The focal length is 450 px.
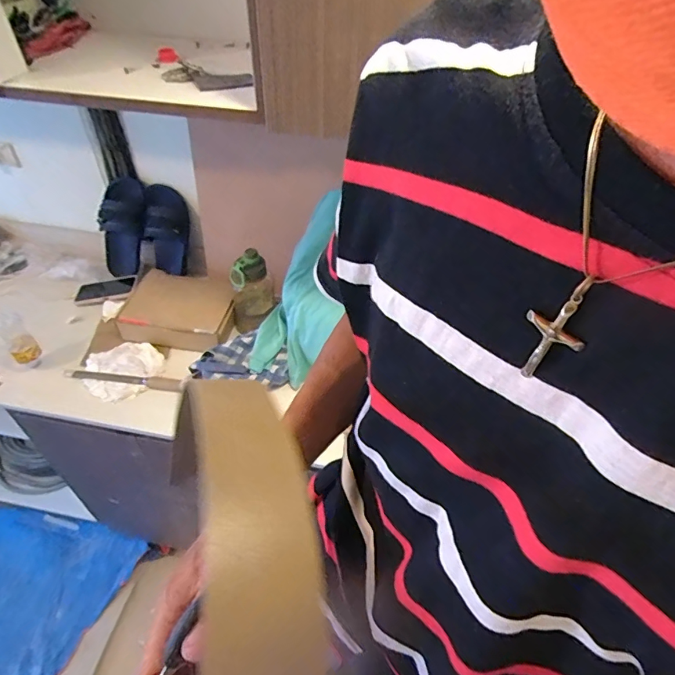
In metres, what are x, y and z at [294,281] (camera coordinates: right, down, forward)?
(-0.098, -0.128, 1.041)

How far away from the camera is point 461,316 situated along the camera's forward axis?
0.605ft

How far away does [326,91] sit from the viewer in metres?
0.620

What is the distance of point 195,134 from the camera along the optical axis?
1025mm

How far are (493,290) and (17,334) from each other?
1.214m

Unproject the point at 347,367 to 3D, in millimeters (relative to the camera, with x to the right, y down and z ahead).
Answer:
(9, 27, 405)

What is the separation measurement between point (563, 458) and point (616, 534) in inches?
1.48

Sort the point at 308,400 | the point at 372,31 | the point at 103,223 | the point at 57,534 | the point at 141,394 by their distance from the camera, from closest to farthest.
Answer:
1. the point at 308,400
2. the point at 372,31
3. the point at 141,394
4. the point at 103,223
5. the point at 57,534

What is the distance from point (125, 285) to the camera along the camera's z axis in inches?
53.59

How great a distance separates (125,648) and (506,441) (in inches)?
73.45

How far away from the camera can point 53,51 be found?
2.830 ft

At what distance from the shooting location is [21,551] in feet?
5.644

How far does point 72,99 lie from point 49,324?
2.311 feet

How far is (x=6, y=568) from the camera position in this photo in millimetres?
1694

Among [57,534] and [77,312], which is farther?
[57,534]

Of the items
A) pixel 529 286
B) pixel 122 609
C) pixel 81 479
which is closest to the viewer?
pixel 529 286

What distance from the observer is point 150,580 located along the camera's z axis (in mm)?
1626

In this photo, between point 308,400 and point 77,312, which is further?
point 77,312

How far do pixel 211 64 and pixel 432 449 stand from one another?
0.920 m

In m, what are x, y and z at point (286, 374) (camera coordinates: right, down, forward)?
(-0.120, 0.086, 1.063)

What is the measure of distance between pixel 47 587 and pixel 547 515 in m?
2.039

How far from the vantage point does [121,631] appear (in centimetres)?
157.6
